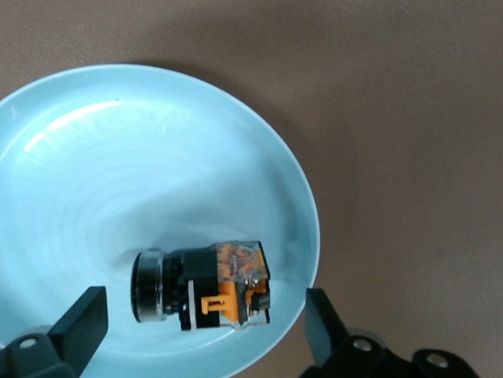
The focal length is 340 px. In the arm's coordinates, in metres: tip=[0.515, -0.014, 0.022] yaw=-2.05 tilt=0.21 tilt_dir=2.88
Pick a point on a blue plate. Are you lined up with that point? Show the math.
Blue plate: at (101, 164)
Going straight down, the gripper lands at: (206, 306)
Gap right in the picture ~ -0.049 m
Gap up in the picture ~ 0.067 m
Picture right, in the arm's axes = (cos(yaw), sin(yaw)) = (cos(-2.05), sin(-2.05)) = (-0.461, -0.887)
Picture up, in the arm's axes = (-sin(yaw), cos(yaw)) = (0.887, -0.461)
Move = gap right * picture right + gap up * picture up = -0.049 * (-0.461, -0.887) + 0.067 * (0.887, -0.461) = (0.082, 0.013) m
Goal = tip + move = (0.515, -0.014) + (0.082, 0.013) = (0.597, -0.001) m
Length of the move = sqrt(0.082**2 + 0.013**2) = 0.083 m
Lined up (within 0.02 m)? 0.083 >= 0.02, so no
